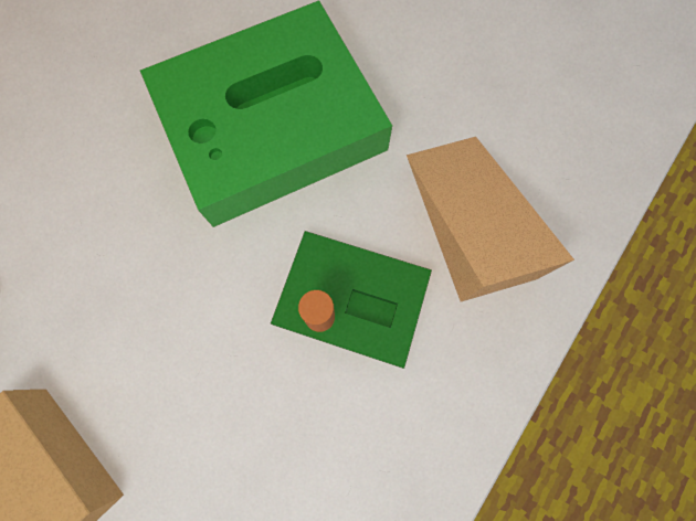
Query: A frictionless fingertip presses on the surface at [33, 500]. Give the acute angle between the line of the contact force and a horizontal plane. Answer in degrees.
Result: 90
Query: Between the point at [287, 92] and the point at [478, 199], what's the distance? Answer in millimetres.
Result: 193
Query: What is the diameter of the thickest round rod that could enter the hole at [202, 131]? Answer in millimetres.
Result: 24
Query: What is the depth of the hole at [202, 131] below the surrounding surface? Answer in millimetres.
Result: 12
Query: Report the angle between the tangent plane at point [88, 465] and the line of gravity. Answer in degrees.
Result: 0
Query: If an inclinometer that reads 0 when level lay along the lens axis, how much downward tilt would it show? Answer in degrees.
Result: 75
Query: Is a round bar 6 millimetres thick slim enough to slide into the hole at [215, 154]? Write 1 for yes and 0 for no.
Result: 1
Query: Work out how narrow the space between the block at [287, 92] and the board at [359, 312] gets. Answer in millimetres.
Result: 43
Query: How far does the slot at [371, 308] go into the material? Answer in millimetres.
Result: 10
